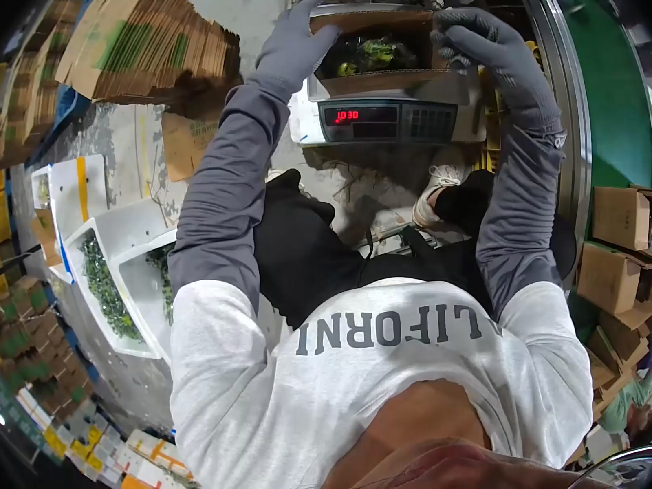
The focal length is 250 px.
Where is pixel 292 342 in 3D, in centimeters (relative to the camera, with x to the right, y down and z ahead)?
(-3.2, 9.0, 21.9)

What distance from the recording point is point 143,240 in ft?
2.097

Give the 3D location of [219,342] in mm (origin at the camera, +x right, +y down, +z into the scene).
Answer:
(-90, 81, 185)

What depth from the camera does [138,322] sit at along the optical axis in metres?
0.582

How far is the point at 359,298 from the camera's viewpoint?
0.250m

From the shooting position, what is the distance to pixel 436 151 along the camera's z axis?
58.2 cm

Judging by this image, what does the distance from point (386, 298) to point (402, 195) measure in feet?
1.578

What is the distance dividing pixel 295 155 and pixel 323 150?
8.0 cm

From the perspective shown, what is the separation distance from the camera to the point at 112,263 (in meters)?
0.507

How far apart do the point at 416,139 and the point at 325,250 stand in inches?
13.26

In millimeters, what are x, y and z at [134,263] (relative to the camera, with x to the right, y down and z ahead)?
(-549, 50, 563)

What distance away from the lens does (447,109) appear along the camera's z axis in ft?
1.383

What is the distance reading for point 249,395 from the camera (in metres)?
0.159

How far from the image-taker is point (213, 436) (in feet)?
0.413

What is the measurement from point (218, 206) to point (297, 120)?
0.405 m

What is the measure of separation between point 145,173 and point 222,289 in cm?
82.7

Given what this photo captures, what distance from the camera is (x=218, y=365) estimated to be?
0.566 feet

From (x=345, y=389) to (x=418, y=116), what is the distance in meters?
0.500
